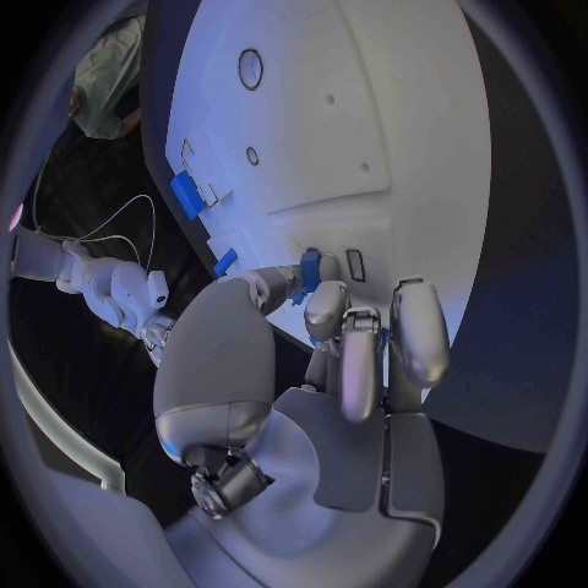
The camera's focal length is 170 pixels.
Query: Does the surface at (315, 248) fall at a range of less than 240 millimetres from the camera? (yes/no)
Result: Yes
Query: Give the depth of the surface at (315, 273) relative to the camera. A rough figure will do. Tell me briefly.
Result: Approximately 125 millimetres.
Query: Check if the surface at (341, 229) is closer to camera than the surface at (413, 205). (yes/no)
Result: No
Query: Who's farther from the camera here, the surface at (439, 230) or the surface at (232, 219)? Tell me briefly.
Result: The surface at (232, 219) is farther.
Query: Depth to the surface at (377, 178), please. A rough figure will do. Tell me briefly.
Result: 67 millimetres or so.
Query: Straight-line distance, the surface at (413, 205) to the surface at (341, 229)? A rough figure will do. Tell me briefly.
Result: Estimated: 47 millimetres.
